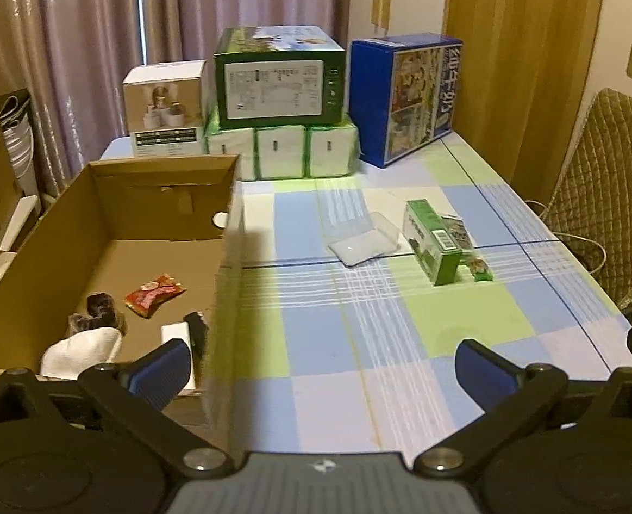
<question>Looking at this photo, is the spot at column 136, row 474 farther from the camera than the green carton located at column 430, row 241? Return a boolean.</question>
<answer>false</answer>
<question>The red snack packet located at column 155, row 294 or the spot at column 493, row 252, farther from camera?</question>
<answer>Probably the spot at column 493, row 252.</answer>
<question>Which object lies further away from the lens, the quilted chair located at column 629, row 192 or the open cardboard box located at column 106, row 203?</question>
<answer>The quilted chair, it's more distant.</answer>
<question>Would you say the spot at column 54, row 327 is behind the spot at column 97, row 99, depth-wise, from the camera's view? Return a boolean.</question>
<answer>false</answer>
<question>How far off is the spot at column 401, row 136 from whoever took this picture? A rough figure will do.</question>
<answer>It's roughly 29 inches from the lens.</answer>
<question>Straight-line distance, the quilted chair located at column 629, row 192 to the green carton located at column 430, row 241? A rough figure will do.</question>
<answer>Just about 28 inches.</answer>
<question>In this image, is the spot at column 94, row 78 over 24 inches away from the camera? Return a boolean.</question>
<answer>true</answer>
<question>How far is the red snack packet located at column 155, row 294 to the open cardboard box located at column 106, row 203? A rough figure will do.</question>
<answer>My estimate is 7 inches.</answer>
